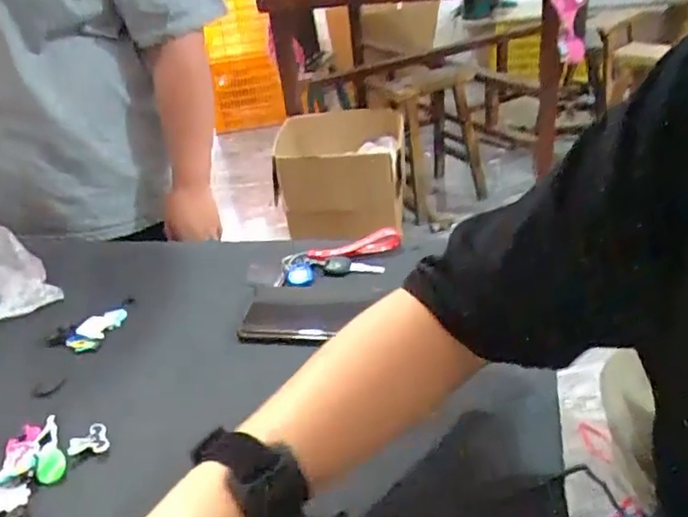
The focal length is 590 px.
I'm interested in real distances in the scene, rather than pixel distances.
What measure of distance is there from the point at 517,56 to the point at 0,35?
2.35m

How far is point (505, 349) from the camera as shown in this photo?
0.37 m

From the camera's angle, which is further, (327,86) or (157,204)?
(327,86)

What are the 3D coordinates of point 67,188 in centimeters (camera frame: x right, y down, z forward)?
(-41.3, -10.4, 88.7)

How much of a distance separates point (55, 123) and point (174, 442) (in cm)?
63.3

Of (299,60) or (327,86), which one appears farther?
(327,86)

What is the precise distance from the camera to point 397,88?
84.00 inches

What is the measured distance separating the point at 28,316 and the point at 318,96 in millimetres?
2172

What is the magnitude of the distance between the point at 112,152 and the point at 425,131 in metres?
1.76

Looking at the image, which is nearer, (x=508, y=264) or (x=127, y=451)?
(x=508, y=264)

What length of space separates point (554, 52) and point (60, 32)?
5.525 ft

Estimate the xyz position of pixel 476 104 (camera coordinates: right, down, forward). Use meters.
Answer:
(0.551, -0.642, 2.463)

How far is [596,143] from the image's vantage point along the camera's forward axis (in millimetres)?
303

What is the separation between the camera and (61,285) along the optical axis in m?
0.64

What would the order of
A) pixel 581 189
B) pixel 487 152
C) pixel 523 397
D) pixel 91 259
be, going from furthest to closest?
pixel 487 152, pixel 91 259, pixel 523 397, pixel 581 189

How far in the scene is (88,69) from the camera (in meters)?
0.88

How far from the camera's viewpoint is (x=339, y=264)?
627mm

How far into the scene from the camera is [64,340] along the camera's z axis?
1.902 ft

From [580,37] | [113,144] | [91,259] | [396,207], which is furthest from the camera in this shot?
[396,207]

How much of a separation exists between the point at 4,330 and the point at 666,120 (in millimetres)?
611

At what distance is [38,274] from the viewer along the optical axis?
2.144 ft

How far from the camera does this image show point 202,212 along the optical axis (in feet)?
3.23

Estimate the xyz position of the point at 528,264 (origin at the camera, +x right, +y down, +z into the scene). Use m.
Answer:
(0.107, 0.004, 0.345)
